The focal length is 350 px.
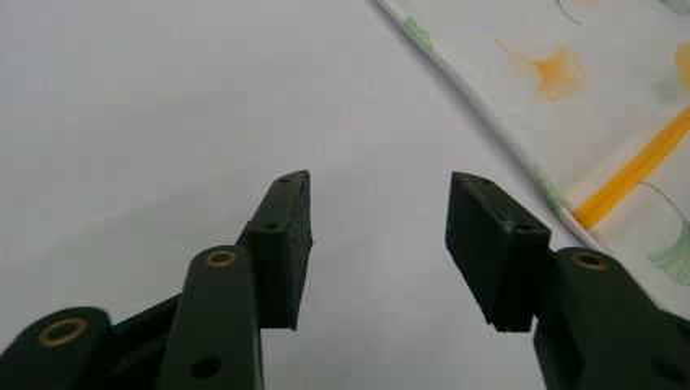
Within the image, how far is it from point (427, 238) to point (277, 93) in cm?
10.6

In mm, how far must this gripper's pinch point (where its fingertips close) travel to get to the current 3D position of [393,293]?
60

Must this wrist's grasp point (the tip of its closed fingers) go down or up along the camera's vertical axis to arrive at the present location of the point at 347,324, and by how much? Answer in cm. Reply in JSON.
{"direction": "down", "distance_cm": 5.1}

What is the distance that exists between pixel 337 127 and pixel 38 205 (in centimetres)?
13.2

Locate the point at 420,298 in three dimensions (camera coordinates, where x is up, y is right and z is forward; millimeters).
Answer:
(-45, 33, 155)

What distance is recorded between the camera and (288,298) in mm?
80

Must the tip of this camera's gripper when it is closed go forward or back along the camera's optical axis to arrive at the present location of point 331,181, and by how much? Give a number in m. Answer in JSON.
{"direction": "forward", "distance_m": 0.058}

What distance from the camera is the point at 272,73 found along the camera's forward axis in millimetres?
188

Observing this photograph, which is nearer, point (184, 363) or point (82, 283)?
point (184, 363)

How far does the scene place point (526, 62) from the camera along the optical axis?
23.0cm

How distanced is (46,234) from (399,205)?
0.148 metres

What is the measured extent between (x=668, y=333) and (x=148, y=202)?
164mm

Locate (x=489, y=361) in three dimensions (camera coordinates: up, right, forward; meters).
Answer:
(-0.071, 0.061, 0.150)

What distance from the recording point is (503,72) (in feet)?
0.729

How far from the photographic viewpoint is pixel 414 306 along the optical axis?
153mm

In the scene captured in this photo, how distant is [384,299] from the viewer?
15.2 centimetres

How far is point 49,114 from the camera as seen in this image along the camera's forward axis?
0.156m

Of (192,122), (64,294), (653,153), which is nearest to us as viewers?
(64,294)

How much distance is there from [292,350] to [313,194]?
0.221ft

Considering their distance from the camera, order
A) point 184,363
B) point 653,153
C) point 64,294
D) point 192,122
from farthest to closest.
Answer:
point 653,153 > point 192,122 > point 64,294 > point 184,363

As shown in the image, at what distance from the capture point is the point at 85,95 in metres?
0.163

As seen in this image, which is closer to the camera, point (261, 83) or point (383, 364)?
point (383, 364)

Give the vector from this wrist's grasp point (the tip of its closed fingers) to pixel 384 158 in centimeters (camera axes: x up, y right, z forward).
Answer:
(2.1, 1.0, 6.9)

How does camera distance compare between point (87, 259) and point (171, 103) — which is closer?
point (87, 259)

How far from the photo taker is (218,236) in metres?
0.149

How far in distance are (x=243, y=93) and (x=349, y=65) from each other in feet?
0.203

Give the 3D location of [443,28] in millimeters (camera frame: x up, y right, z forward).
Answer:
(108, 64, 228)
